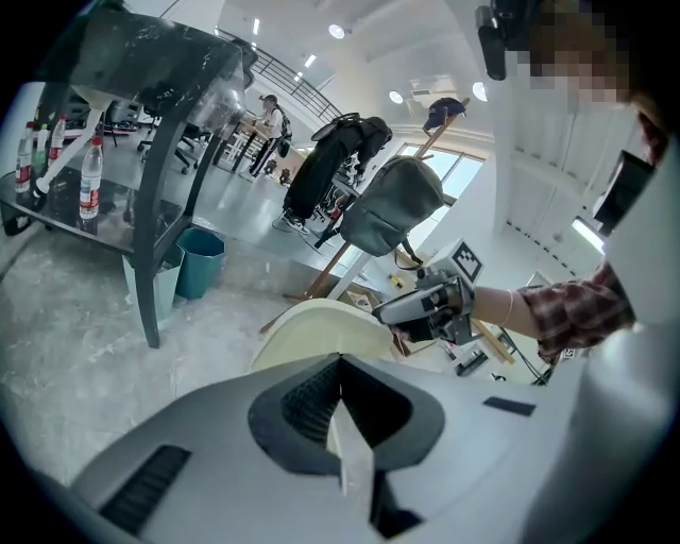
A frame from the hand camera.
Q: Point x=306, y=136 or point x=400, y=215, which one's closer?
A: point x=400, y=215
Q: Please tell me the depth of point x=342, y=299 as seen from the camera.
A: ~1183 mm
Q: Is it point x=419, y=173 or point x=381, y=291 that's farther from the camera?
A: point x=381, y=291
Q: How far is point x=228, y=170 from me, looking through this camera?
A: ~1989 mm
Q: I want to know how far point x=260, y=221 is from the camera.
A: ~1160 mm
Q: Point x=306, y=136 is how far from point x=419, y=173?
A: ~6396 mm
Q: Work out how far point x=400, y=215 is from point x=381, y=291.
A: ~1330 mm
